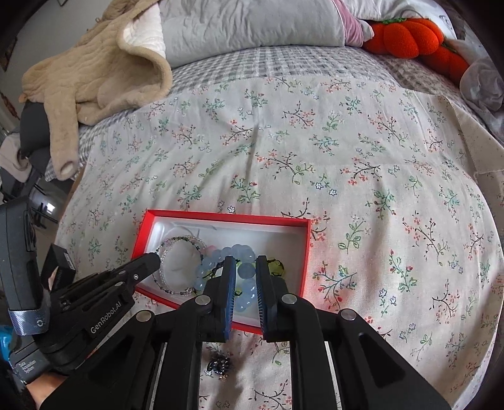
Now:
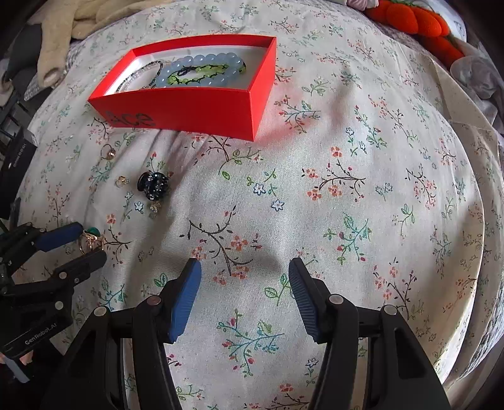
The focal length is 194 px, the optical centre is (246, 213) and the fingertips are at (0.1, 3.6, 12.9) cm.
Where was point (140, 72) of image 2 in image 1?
[169, 243]
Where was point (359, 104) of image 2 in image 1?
[394, 244]
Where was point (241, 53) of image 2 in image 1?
[276, 237]
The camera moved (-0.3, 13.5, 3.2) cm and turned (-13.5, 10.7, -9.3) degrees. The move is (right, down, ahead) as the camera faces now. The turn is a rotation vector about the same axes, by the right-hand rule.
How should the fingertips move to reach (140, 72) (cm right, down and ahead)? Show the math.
Match in image 1: (169, 243)
Lens distortion: too large to triangulate
Depth by eye ≈ 15.5 cm
Right of the camera ≈ -12.2 cm
Down from the camera ≈ -16.2 cm
Offset = (right, down, depth) - fingertips = (-12.2, -16.2, 15.5) - (0.1, 3.6, 12.9) = (-12.3, -19.8, 2.6) cm
Between the fingers? no
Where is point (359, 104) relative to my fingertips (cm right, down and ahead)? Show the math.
Match in image 1: (394, 244)
Lens distortion: too large to triangulate
Depth by eye ≈ 16.4 cm
Right of the camera ≈ 12.7 cm
Down from the camera ≈ -12.1 cm
Offset = (right, down, depth) - fingertips = (12.7, -12.1, 16.4) - (0.1, 3.6, 12.9) = (12.6, -15.7, 3.5) cm
Between the fingers? no
